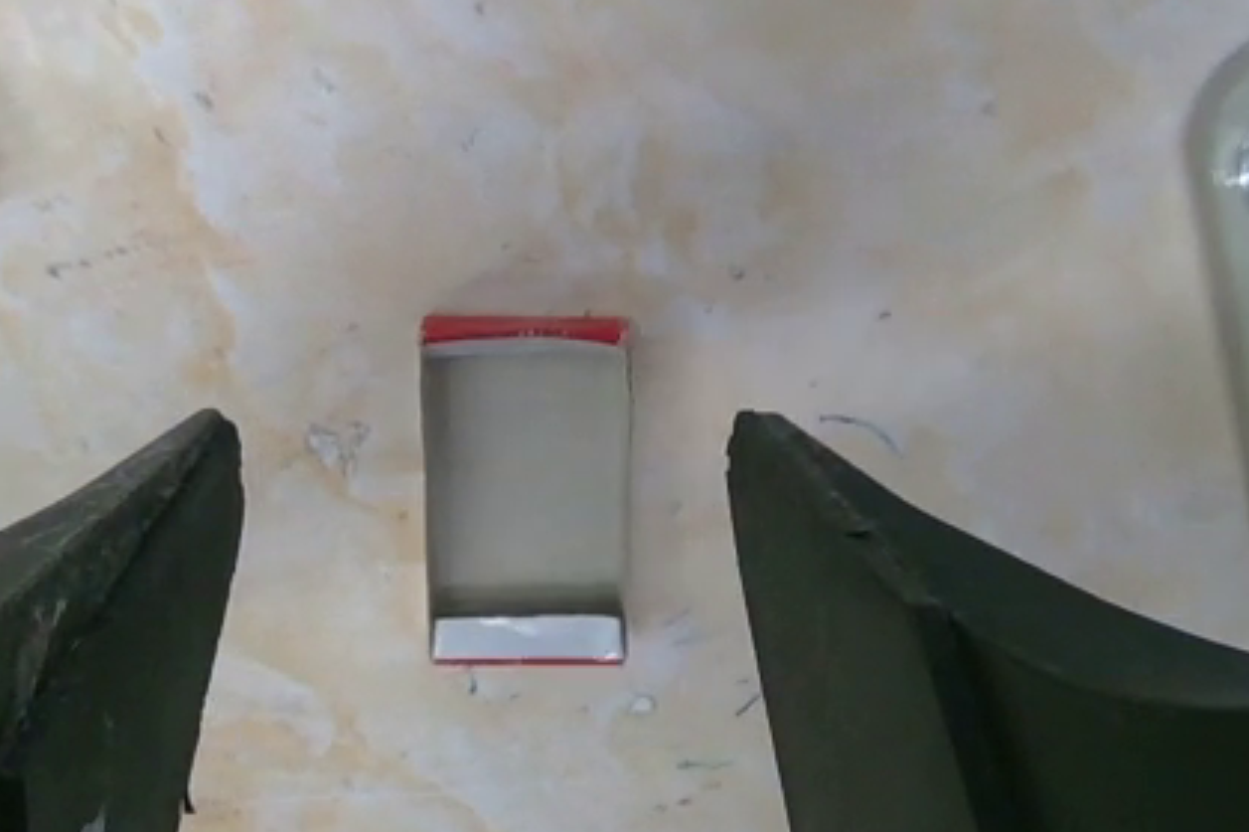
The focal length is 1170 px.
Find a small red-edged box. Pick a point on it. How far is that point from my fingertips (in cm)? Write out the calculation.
Where the fingertips would meet: pixel (492, 437), depth ≈ 14.9 cm
Small red-edged box: pixel (526, 395), depth ≈ 22.0 cm
Forward = object depth − fingertip depth = 22.0 − 14.9 = 7.1 cm
Right of the fingertips ≈ 0.5 cm
Down from the fingertips ≈ 0.2 cm
Total distance = √(forward² + right² + down²) = √(7.1² + 0.5² + 0.2²) = 7.1 cm
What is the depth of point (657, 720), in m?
0.24
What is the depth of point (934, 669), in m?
0.08
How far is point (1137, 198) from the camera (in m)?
0.21
